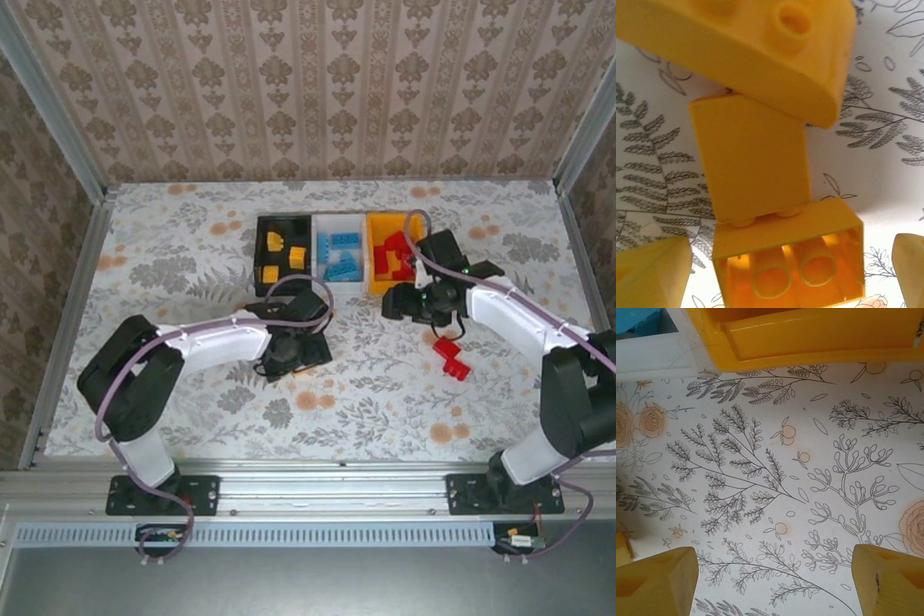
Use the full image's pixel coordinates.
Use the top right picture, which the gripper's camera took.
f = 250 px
Input: How far from the camera would you say the hollow brick located at column 788, row 256 is, in cm? Roughly is fine.
Output: 9
